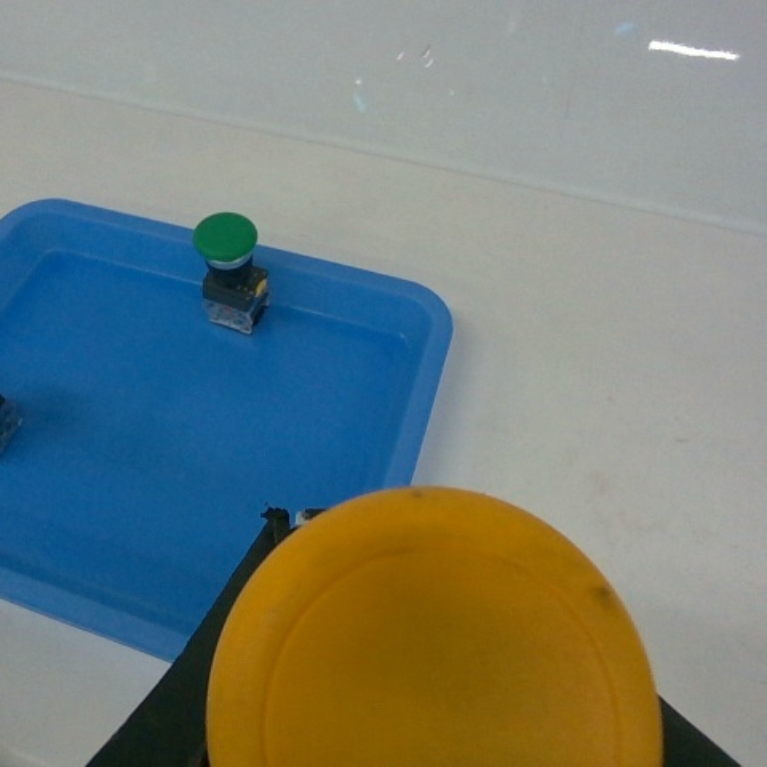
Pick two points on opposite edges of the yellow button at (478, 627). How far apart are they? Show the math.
Real size ≈ 4.3 cm
Opposite edges: (224, 627), (635, 627)
Size in pixels = 635 - 224 = 411 px
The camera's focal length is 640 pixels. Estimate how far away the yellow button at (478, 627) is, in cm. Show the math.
Distance from the camera = focal length · real size / size in pixels = 640 · 4.3 / 411 = 6.7 cm
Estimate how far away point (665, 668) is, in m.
0.322
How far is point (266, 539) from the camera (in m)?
0.099
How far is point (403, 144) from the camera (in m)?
0.541
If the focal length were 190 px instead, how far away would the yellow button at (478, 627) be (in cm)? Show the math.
Distance from the camera = focal length · real size / size in pixels = 190 · 4.3 / 411 = 2.0 cm
